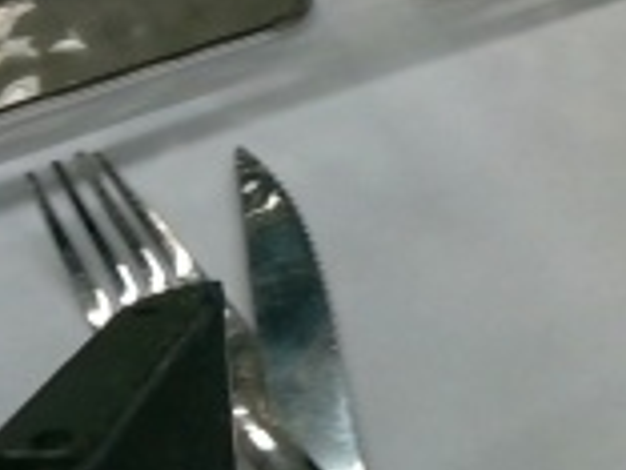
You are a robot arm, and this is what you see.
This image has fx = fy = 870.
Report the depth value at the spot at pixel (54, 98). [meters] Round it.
The camera is 0.21 m from the spot at pixel (54, 98).
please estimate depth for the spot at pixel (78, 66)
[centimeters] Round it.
The spot at pixel (78, 66) sits about 21 cm away.
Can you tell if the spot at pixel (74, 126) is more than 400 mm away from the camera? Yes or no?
no
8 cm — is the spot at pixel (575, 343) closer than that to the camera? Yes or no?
no
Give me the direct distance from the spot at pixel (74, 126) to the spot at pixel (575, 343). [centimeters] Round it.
12 cm or so.
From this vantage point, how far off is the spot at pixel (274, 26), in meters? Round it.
It's about 0.23 m away.
